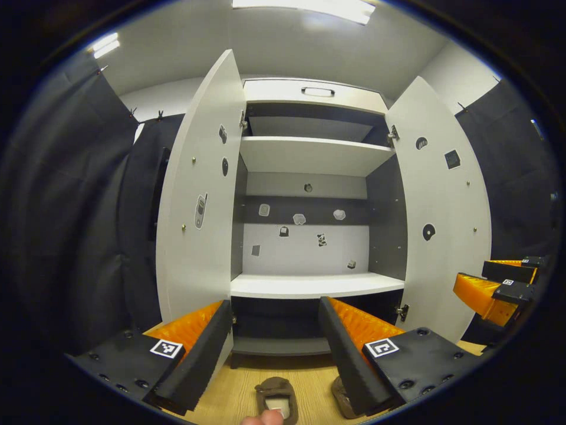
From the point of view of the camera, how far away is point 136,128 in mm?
938

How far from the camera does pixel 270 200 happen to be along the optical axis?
76.6 centimetres

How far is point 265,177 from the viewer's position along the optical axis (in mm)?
783

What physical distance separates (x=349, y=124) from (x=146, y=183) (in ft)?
3.767

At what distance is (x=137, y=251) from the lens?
82.5 cm

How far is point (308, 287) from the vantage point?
0.491 m

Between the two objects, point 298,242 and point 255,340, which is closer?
point 255,340

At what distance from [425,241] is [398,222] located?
16.3 cm

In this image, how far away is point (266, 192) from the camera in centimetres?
77.2

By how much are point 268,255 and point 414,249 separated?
52.9 cm

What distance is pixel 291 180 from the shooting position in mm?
782

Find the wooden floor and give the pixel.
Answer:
(234, 395)

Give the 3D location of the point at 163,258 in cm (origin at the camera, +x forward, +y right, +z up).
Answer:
(17.1, -13.1, -5.8)

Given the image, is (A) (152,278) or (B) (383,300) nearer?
(B) (383,300)

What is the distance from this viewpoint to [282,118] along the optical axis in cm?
66.2

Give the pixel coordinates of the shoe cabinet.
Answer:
(311, 284)

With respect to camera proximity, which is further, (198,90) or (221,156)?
(221,156)

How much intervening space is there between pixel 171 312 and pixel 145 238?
3.225ft

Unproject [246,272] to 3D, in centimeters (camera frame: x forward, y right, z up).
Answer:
(71.5, -14.7, -27.4)
